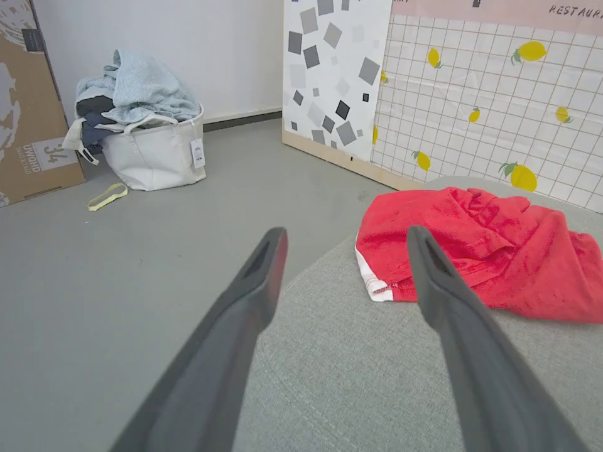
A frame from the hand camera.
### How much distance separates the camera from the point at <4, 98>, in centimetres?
102.6 cm

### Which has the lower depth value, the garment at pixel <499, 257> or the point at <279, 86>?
the garment at pixel <499, 257>

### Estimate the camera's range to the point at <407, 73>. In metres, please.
1.018 m

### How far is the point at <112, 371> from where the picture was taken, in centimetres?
63.4 cm

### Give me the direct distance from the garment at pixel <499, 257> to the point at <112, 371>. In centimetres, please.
70.6 cm

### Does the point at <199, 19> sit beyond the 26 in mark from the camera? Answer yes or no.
yes

